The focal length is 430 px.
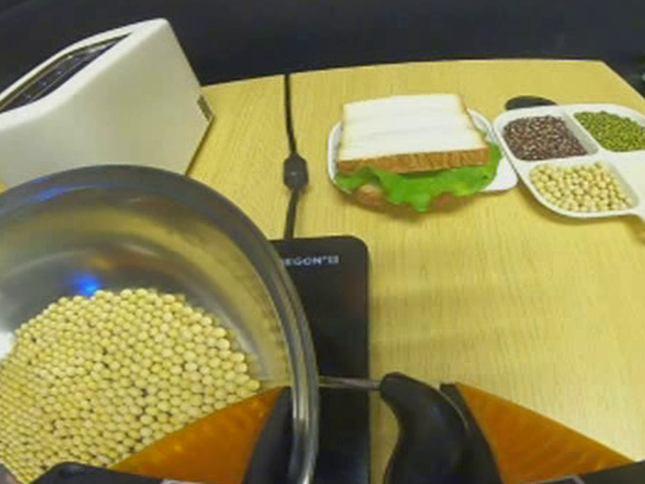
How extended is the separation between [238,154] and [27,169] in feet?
0.611

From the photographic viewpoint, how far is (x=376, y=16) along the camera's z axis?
0.505 metres

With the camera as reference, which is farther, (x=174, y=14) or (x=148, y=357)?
(x=174, y=14)

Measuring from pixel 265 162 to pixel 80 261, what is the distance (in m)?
0.180

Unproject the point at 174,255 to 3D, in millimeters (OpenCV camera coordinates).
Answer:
(-74, 7, 202)

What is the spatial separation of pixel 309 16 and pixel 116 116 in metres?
0.390

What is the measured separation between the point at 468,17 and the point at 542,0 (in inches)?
4.79

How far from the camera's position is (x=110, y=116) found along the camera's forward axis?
0.242 meters

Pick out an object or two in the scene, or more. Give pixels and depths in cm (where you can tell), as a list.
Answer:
- cooktop [328, 301]
- cable [291, 162]
- pot [71, 246]: 21.1 cm
- sandwich plate [411, 154]

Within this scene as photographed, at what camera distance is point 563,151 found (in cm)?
27.8

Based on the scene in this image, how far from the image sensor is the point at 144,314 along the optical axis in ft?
0.664

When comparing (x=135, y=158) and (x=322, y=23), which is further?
(x=322, y=23)

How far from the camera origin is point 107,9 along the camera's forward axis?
473 millimetres

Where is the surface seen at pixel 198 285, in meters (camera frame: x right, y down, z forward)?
(-0.061, 0.024, 0.201)

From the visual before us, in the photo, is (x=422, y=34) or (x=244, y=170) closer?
(x=244, y=170)

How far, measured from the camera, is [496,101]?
352 mm

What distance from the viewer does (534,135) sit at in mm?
293

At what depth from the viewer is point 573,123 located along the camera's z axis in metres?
0.295
